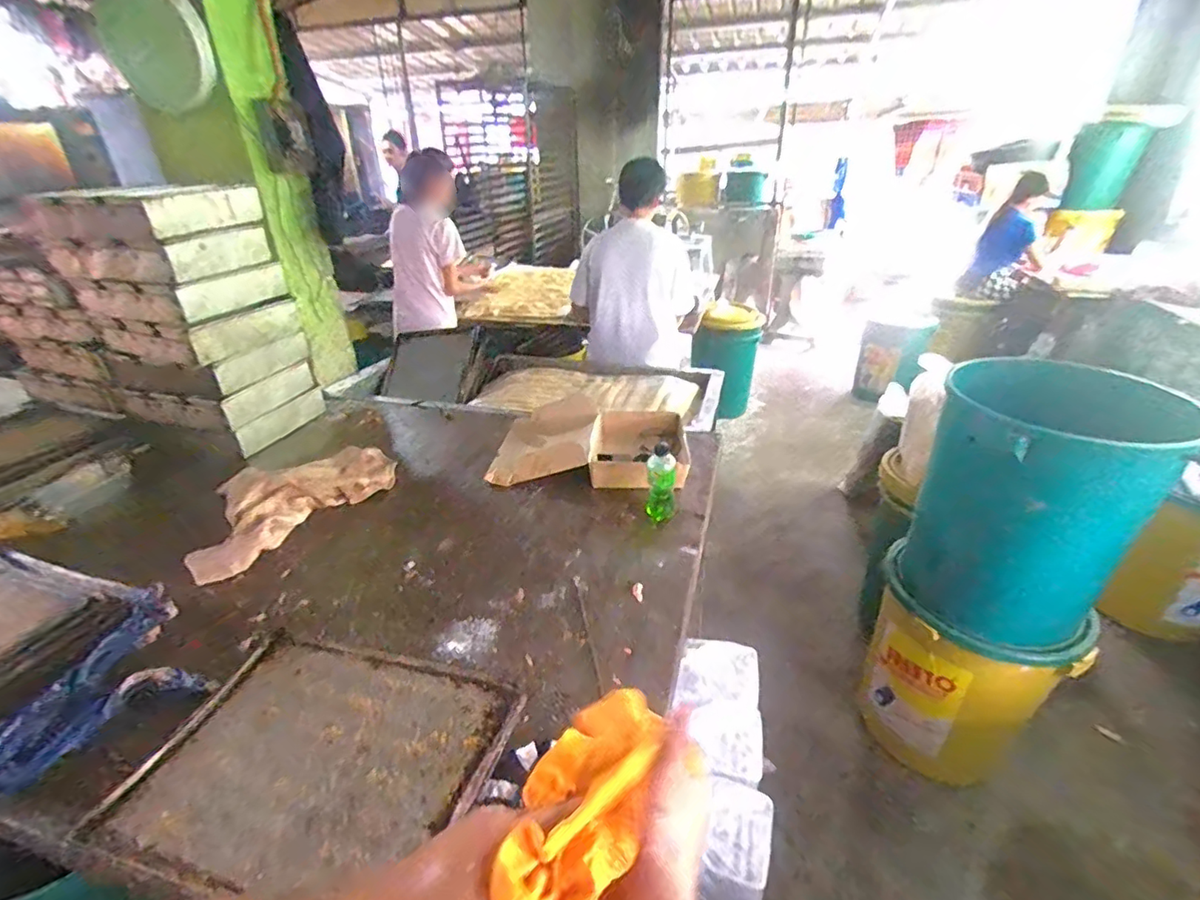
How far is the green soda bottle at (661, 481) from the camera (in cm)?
113.9
